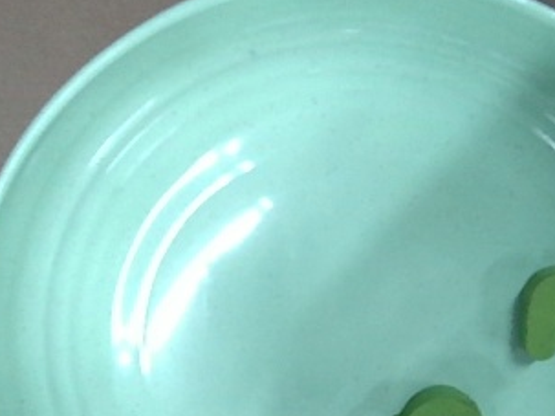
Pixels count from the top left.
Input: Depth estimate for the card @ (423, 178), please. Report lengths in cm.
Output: not found
Input: Where in the image can you see a green plate?
Output: (83, 209)
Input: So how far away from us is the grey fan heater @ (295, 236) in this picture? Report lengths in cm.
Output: no grey fan heater visible
